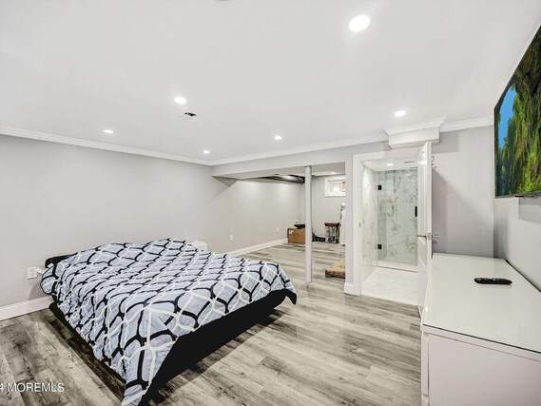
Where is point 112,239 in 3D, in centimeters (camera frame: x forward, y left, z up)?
(376, 250, -57)

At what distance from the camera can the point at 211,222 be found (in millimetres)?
5359

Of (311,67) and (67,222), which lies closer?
(311,67)

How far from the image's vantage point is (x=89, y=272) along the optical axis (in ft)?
8.88

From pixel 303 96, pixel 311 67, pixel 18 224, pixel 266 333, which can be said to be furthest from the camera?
pixel 18 224

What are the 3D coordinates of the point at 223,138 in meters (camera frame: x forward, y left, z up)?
(3.38, 0.66, 0.93)

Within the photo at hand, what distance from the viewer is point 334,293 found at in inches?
139

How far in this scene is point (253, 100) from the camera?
214 cm

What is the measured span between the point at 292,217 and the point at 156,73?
269 inches

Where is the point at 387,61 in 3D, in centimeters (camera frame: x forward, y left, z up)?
(154, -77, 94)

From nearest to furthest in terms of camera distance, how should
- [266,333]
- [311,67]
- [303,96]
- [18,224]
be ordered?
1. [311,67]
2. [303,96]
3. [266,333]
4. [18,224]

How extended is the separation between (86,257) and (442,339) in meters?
3.67

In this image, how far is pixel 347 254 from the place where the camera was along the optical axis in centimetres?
354

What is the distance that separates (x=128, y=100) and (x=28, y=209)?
226cm

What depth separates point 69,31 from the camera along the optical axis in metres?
1.29

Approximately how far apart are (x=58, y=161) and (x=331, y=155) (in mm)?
3902

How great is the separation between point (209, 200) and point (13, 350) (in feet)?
11.7

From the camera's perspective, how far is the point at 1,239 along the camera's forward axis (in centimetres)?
285

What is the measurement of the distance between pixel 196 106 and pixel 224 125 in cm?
60

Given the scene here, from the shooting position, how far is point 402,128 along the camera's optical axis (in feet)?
9.31

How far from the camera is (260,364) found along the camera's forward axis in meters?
2.01

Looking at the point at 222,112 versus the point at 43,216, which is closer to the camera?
the point at 222,112

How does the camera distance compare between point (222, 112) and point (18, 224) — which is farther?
point (18, 224)
